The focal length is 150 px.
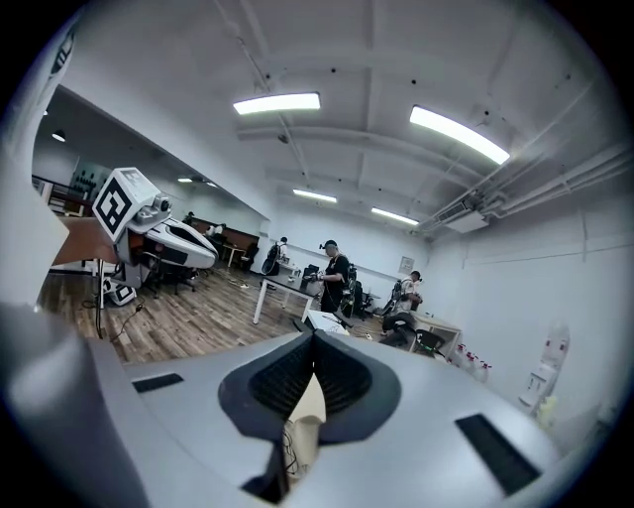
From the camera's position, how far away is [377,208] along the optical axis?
10.489 feet

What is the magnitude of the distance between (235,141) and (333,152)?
2.15 metres

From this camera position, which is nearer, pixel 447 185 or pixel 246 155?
pixel 447 185

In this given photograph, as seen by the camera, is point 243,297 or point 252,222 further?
point 252,222

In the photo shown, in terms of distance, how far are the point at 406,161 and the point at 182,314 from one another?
3899 mm

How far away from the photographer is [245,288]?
10.684 feet

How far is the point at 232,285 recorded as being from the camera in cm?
311.2

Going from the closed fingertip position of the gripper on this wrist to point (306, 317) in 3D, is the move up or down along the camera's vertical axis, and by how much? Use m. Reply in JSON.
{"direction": "down", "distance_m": 0.478}

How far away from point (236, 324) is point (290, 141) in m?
3.10

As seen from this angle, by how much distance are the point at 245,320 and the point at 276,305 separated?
107.4 cm

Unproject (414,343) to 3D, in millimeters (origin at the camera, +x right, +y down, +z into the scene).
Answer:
(1836, 1622, 2303)

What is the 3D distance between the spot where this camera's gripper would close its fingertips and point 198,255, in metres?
0.20

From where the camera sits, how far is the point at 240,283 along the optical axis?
135.85 inches

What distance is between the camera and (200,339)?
46.87 inches

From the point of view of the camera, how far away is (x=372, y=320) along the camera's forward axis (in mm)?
3767

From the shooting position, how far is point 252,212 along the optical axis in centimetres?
481.1

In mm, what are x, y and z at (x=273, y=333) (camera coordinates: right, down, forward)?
(-598, 1054, 1902)

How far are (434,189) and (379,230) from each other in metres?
2.07

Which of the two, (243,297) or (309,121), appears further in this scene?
(243,297)

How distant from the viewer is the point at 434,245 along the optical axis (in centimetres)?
388.8

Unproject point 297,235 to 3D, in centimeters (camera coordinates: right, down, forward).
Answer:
(-62.3, -70.4, 473.4)

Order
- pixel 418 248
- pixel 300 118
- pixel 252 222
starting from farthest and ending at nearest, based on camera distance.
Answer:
pixel 252 222, pixel 418 248, pixel 300 118

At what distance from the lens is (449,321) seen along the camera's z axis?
2358 millimetres

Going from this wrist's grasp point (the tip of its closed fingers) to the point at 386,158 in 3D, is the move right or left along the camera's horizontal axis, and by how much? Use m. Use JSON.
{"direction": "right", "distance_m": 1.276}

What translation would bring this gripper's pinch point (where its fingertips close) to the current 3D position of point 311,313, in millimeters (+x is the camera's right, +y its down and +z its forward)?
(-43, 438, 1177)

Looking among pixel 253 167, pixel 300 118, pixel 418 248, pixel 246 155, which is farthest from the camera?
pixel 418 248

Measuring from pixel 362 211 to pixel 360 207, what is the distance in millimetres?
149
